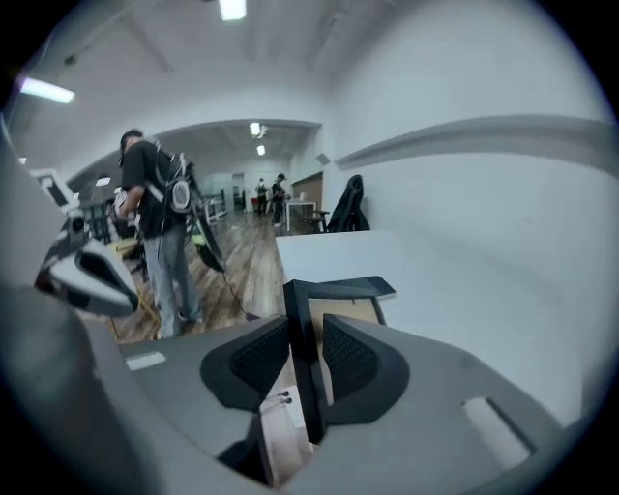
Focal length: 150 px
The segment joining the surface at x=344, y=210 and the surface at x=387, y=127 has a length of 91.4 cm.
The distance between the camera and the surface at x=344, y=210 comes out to 151.1 cm.
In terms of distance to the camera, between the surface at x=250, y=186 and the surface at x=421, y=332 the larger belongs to the surface at x=250, y=186.
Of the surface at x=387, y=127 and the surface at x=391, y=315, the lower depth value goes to the surface at x=391, y=315.
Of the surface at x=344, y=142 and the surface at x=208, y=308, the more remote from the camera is the surface at x=344, y=142.
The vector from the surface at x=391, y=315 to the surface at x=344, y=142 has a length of 220.1 cm.
